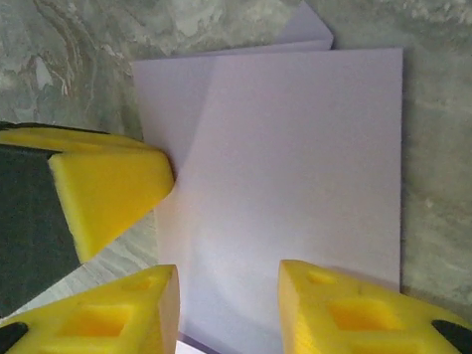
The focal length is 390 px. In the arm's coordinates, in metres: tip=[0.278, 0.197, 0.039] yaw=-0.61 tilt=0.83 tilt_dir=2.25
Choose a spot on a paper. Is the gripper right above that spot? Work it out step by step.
Paper: at (281, 140)
Spot straight below the gripper: (292, 243)
Offset right in the picture: about -0.003 m
Offset up in the picture: about 0.029 m
Picture right, in the arm's axes = (cos(yaw), sin(yaw)) = (cos(-0.61), sin(-0.61)) = (0.820, -0.573)
Picture up, in the arm's axes = (-sin(yaw), cos(yaw)) = (0.573, 0.820)
Move = offset right * picture right + offset up * picture up = -0.003 * (0.820, -0.573) + 0.029 * (0.573, 0.820) = (0.014, 0.025) m
Target = tip + move = (0.278, 0.197) + (0.014, 0.025) = (0.292, 0.222) m
Distance to move = sqrt(0.014^2 + 0.025^2) = 0.029 m
Lined up (within 0.02 m)? 0.029 >= 0.02, so no
